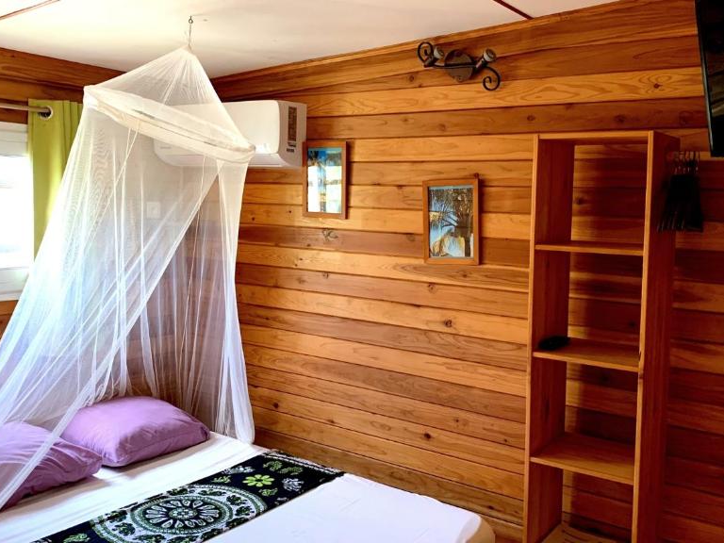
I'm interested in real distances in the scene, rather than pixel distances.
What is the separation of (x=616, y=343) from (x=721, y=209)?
0.60m

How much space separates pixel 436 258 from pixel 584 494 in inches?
43.8

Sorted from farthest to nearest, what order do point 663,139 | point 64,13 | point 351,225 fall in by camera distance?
point 351,225 > point 64,13 > point 663,139

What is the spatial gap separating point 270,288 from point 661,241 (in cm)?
210

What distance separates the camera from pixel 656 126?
252 centimetres

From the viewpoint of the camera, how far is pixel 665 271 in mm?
2379

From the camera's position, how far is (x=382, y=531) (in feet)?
8.20

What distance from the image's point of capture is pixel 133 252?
2609 mm

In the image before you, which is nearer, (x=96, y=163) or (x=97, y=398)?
(x=96, y=163)

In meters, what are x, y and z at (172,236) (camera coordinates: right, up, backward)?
(-0.71, 0.13, -2.68)

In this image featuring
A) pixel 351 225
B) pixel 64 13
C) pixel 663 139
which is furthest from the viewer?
pixel 351 225

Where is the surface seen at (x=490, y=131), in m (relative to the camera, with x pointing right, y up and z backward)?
(0.52, 0.57, -2.92)

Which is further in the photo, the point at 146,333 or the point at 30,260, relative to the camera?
the point at 30,260

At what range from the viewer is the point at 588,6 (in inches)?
101

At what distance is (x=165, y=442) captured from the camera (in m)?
3.09

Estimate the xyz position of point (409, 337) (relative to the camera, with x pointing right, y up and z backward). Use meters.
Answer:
(0.21, -0.30, -3.23)

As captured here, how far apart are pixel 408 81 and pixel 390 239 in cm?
71

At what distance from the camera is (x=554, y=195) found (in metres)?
2.59

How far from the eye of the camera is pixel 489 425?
117 inches

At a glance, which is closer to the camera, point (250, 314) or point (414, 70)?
point (414, 70)

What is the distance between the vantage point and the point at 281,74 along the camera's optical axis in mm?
3676

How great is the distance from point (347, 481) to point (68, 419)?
109cm

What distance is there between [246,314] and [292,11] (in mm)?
1795
